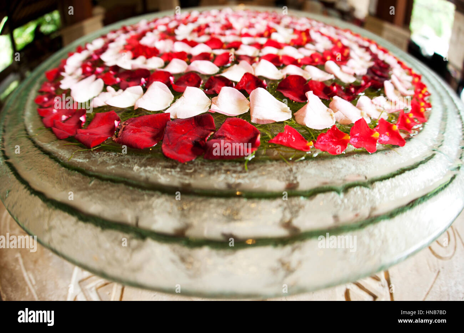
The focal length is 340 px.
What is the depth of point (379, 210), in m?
0.249
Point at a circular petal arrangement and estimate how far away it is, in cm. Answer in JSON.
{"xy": [235, 86], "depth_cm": 33.9}
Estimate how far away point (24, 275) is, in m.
0.392
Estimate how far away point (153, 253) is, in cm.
23.0
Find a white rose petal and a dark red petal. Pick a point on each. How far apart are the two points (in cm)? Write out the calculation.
White rose petal: pixel (190, 104), depth ≈ 31.3 cm
Dark red petal: pixel (142, 131), depth ≈ 28.9 cm
Offset in the image plane ≈ 4.6 cm
Depth offset = 31.3 − 28.9 = 2.4 cm
Distance = √(offset in the image plane² + depth offset²) = √(4.6² + 2.4²) = 5.2 cm
